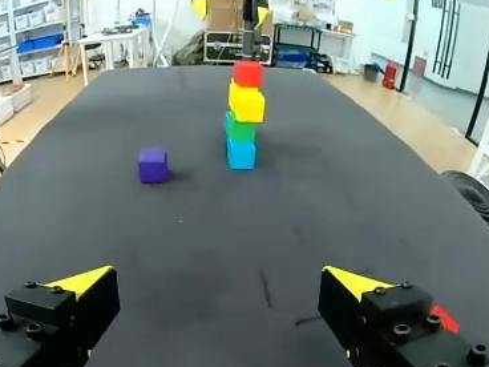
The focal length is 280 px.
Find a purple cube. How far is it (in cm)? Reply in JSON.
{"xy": [154, 172], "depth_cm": 30.9}
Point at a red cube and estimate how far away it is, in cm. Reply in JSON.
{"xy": [249, 72], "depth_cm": 34.0}
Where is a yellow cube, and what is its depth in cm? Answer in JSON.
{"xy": [245, 99], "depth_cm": 31.5}
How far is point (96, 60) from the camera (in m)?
3.65
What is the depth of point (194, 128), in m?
0.45
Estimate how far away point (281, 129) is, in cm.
46.1
